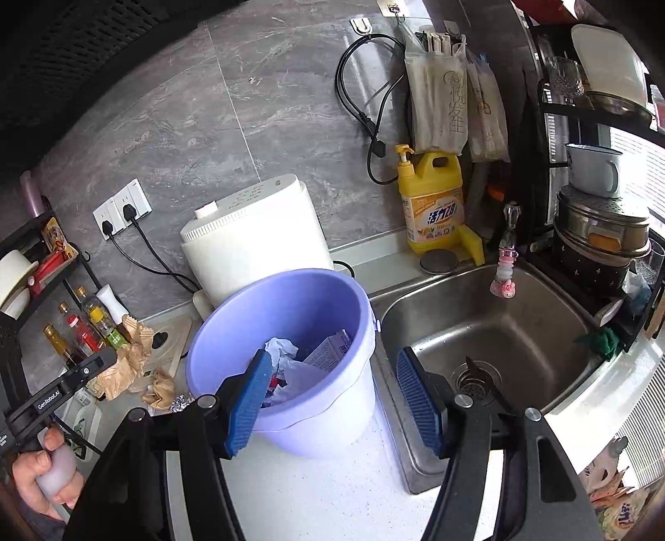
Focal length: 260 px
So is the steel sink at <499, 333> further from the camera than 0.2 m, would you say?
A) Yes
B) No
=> A
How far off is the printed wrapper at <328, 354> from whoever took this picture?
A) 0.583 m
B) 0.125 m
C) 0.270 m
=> C
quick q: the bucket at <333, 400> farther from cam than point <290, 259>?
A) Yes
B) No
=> B
